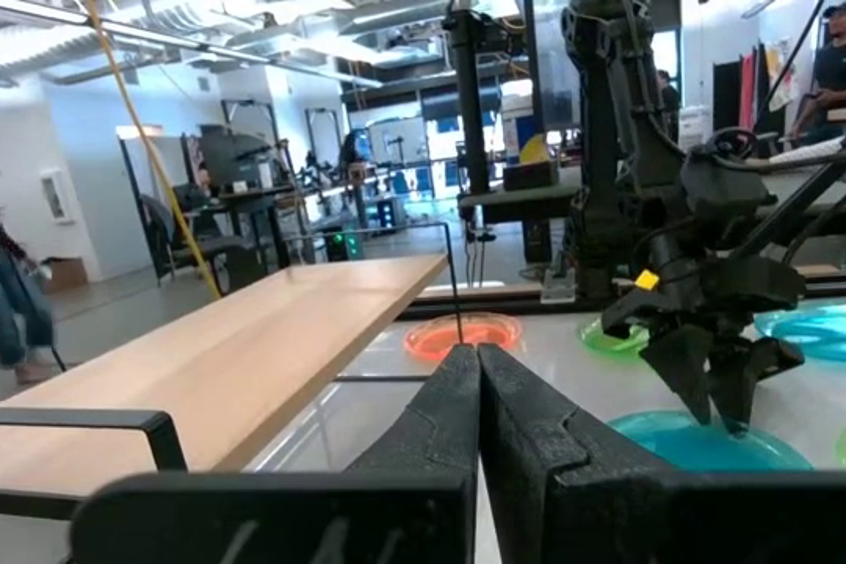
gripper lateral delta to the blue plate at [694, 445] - right 7.6 in
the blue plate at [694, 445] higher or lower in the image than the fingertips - lower
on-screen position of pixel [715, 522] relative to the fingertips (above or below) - below
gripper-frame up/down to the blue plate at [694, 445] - down 7.7 in
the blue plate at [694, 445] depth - 15.5 in
